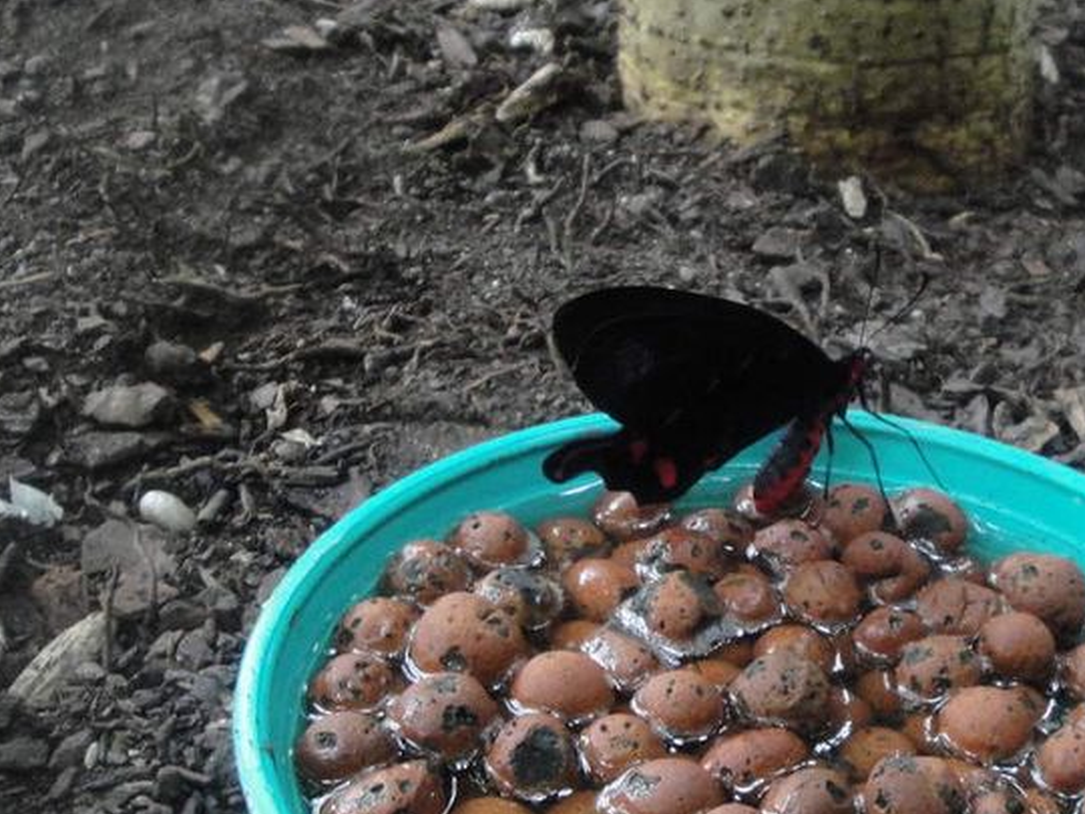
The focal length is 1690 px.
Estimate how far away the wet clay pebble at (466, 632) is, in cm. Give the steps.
Edges: (405, 646), (527, 645)
Actual size ≈ 2.3 cm
Size in the image = √((527 − 405)² + (646 − 645)²) = 122 px
Distance from the camera = focal length × actual size ÷ size in the image = 1690 × 2.3 ÷ 122 = 31.9 cm
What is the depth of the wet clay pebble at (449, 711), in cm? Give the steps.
Edges: (387, 716), (499, 716)
Actual size ≈ 2.0 cm
Size in the image = 499 − 387 = 112 px
Distance from the camera = focal length × actual size ÷ size in the image = 1690 × 2.0 ÷ 112 = 30.2 cm
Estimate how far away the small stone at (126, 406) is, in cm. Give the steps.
Edges: (81, 406), (171, 406)
Actual size ≈ 2.2 cm
Size in the image = 171 − 81 = 90 px
Distance from the camera = focal length × actual size ÷ size in the image = 1690 × 2.2 ÷ 90 = 41.3 cm
